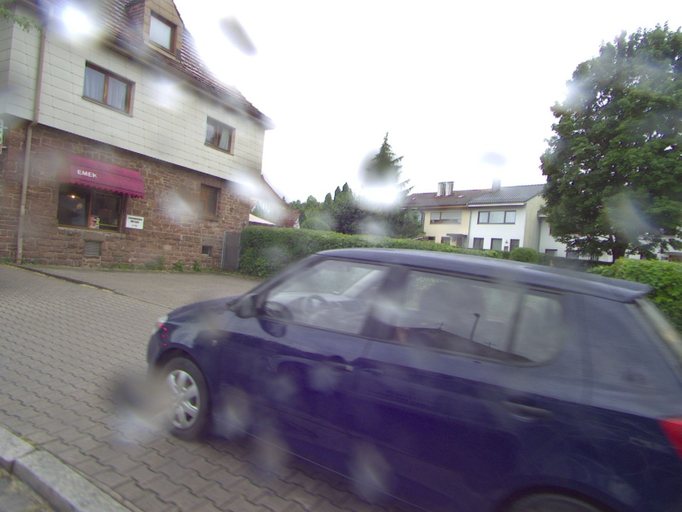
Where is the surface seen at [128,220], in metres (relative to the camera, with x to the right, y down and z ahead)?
(-7.19, -1.17, 14.49)

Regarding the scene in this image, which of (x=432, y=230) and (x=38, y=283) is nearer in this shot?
(x=38, y=283)

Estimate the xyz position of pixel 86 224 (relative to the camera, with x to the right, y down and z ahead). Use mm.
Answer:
(-8047, -957, 13529)

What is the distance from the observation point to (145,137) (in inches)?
571

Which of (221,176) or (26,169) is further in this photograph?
(221,176)

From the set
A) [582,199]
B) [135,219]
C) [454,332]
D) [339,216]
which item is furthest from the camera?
[582,199]

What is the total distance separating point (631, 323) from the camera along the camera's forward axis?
5.62 ft

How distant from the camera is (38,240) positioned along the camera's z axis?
1206cm

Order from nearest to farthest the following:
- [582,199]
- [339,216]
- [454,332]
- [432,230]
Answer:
[454,332] → [339,216] → [582,199] → [432,230]

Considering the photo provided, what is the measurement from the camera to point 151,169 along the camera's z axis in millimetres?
15107

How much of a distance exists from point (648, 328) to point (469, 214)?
4455 centimetres

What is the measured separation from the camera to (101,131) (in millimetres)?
13252

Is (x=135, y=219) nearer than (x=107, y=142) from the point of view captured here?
No

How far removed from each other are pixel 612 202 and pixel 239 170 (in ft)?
63.7

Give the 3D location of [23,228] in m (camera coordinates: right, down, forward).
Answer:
(-8.66, -0.72, 11.69)

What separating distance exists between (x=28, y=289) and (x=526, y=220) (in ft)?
130

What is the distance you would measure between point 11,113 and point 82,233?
3484 millimetres

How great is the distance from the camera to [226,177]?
17.8 meters

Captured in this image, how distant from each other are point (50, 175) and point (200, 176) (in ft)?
17.9

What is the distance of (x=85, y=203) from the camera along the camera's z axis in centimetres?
1347

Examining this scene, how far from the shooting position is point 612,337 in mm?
1703

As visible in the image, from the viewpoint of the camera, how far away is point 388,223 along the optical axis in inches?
1097

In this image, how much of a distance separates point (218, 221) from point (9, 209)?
24.3 feet
